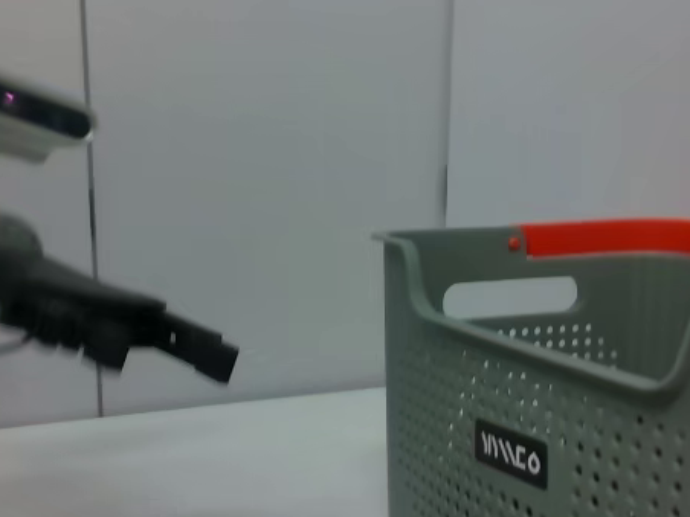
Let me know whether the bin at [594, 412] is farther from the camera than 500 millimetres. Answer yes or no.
No
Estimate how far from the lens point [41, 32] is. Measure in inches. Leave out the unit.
32.9
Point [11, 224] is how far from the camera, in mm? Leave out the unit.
512
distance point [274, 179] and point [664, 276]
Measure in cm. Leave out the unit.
40.0
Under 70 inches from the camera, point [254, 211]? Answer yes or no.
Yes
